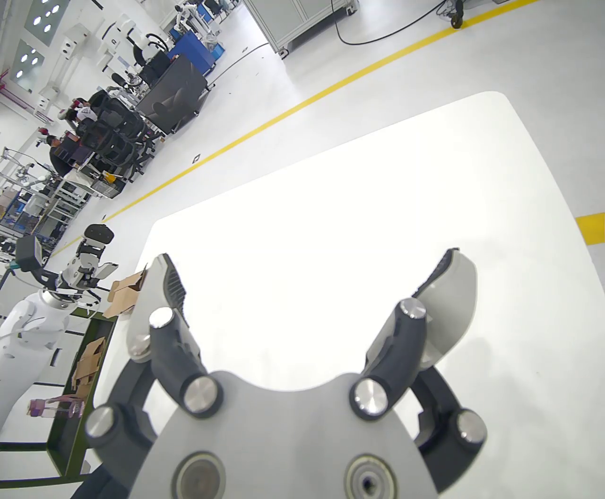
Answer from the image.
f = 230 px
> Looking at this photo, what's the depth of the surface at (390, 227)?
The z-distance from the camera to the surface at (390, 227) is 339 mm.
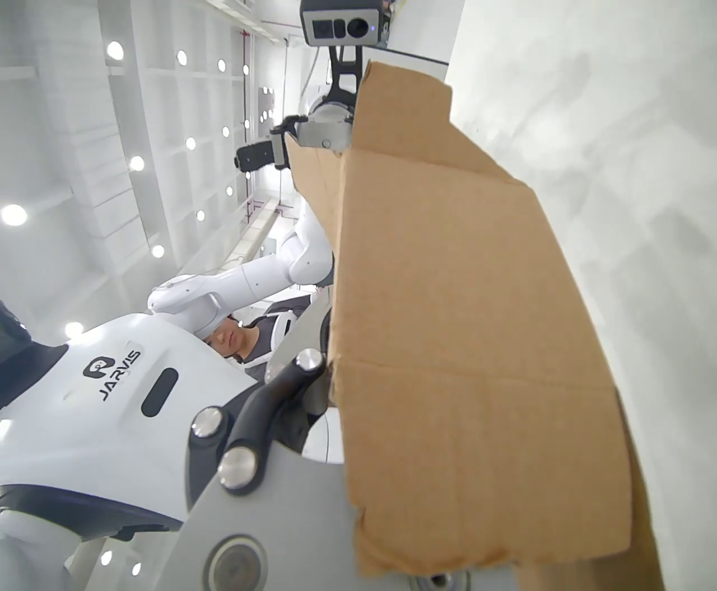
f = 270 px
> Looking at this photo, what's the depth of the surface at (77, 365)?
The z-distance from the camera to the surface at (77, 365) is 318 mm.
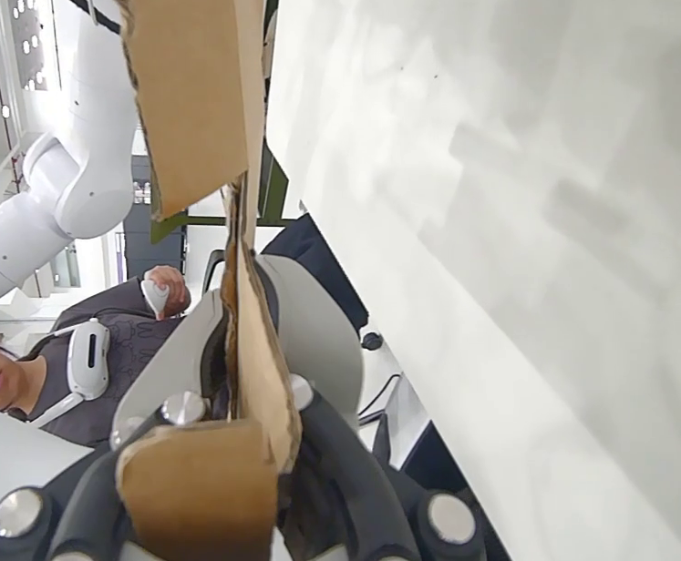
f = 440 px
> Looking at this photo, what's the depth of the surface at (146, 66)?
The z-distance from the camera to the surface at (146, 66) is 71 mm.
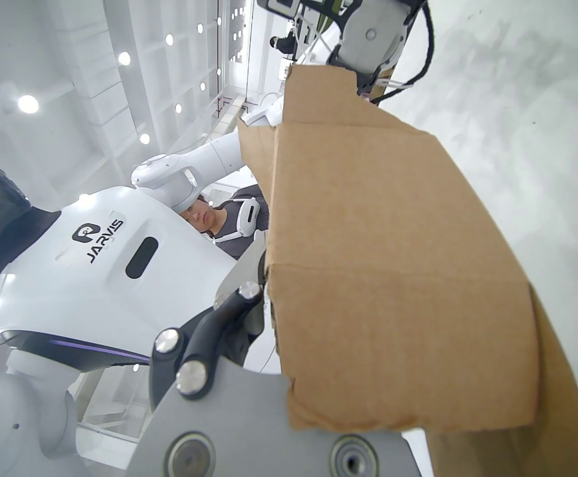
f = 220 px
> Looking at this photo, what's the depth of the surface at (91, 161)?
The z-distance from the camera to the surface at (91, 161) is 4021 mm.
